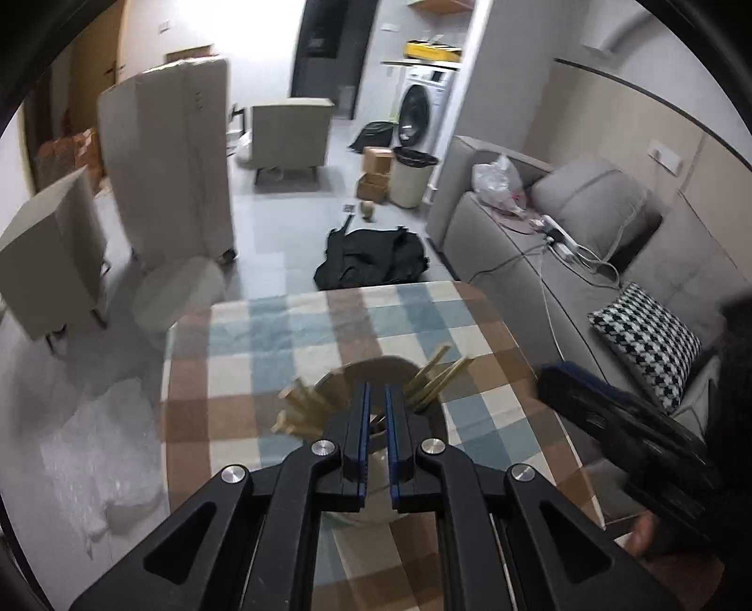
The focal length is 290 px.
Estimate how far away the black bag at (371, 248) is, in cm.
108.1
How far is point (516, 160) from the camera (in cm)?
90.0
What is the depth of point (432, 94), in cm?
130.3
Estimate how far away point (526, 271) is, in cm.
72.3
